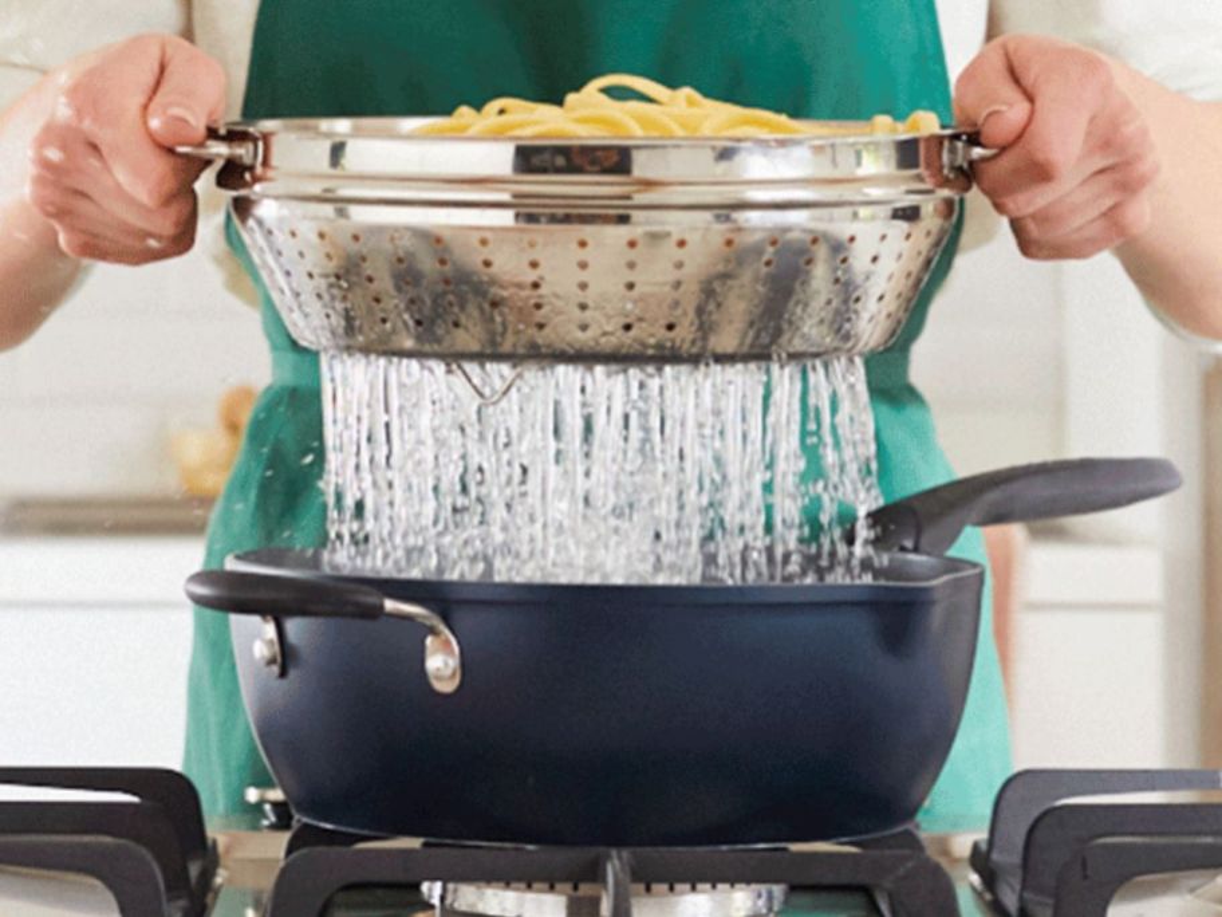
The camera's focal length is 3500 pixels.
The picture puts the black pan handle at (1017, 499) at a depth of 1.47 m.
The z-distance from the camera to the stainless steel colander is 1.24 m.
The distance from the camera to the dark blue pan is 1.29 m.
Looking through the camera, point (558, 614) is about 1.28 m away.
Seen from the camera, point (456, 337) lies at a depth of 1.28 m.
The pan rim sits 1.28 m from the camera.
